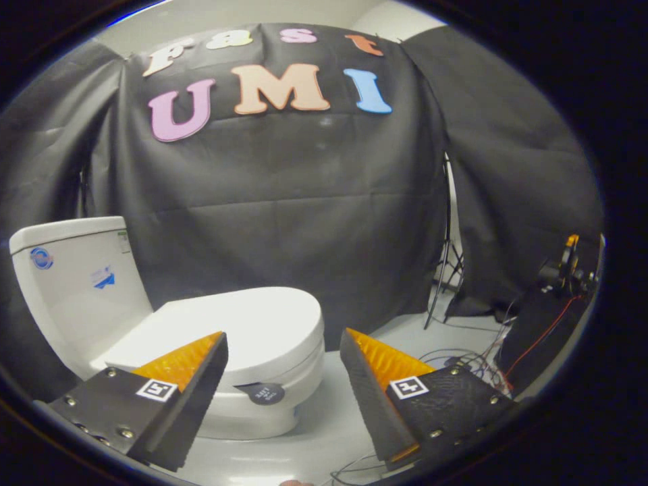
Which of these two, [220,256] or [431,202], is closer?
[220,256]

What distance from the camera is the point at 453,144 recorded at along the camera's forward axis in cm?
81.4

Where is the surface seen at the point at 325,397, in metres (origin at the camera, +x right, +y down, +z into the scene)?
(0.033, 0.578, 0.557)

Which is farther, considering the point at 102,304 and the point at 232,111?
the point at 232,111

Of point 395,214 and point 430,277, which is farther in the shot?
point 430,277

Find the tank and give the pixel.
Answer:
(79, 283)

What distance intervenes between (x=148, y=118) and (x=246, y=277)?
0.940 m

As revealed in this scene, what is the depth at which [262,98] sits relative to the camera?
66.1 cm

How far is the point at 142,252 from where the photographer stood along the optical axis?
0.688 m

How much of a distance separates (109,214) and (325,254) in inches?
35.09

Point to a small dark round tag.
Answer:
(265, 393)

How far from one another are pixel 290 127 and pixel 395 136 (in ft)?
1.359

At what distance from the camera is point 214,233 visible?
2.431ft

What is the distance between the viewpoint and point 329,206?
2.595 feet

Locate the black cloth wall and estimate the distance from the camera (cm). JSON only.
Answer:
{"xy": [281, 202], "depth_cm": 76.8}

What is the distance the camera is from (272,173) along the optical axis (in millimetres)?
747

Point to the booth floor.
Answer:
(322, 432)

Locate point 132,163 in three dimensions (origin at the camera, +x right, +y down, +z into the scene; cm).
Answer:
(-77.8, -41.0, 61.0)

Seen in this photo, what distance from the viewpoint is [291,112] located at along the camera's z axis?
0.705 m

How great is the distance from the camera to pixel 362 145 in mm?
777

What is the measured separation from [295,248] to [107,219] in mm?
628
